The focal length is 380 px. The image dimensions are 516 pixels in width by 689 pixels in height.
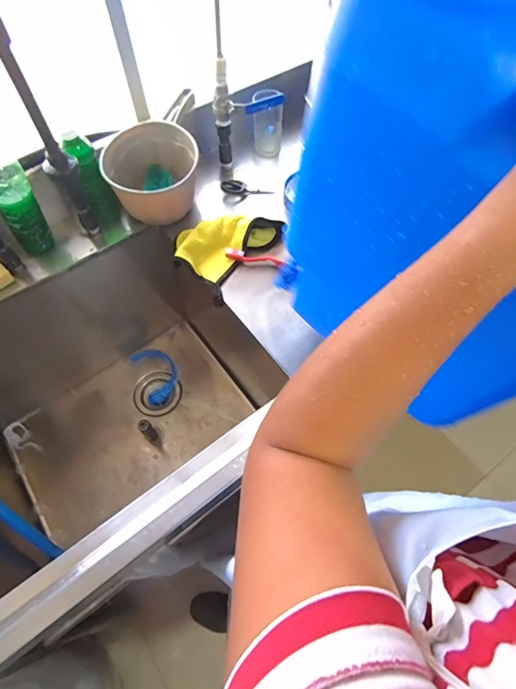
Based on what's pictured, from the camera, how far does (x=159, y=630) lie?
112.4 centimetres

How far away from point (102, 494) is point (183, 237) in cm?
56.9

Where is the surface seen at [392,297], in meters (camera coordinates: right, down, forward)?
(0.080, -0.028, 0.223)

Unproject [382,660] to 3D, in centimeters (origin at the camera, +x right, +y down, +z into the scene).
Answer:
(4.4, 11.3, 13.5)

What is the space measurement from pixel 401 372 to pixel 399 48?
203mm

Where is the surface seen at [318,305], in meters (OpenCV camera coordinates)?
(0.078, -0.050, 0.484)

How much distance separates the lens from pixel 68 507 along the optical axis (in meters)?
0.797

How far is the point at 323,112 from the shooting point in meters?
0.298

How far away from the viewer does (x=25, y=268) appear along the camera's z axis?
2.239 ft

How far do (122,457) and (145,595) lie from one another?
61.4 centimetres

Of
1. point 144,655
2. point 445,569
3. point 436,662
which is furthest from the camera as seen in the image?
point 144,655

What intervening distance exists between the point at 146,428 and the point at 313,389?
25.43 inches

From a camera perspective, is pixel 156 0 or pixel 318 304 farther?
pixel 156 0

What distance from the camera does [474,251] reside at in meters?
0.198

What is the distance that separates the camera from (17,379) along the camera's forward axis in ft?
2.827

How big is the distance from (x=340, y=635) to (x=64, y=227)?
79.0 centimetres

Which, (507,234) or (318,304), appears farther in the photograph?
(318,304)

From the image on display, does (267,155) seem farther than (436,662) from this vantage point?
Yes

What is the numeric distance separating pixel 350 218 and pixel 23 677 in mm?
833

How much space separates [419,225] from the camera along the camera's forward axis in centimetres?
29.3

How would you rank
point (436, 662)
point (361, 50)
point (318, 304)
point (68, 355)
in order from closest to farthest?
1. point (436, 662)
2. point (361, 50)
3. point (318, 304)
4. point (68, 355)

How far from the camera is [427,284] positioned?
210 millimetres

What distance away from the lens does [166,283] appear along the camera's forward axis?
96.3 cm
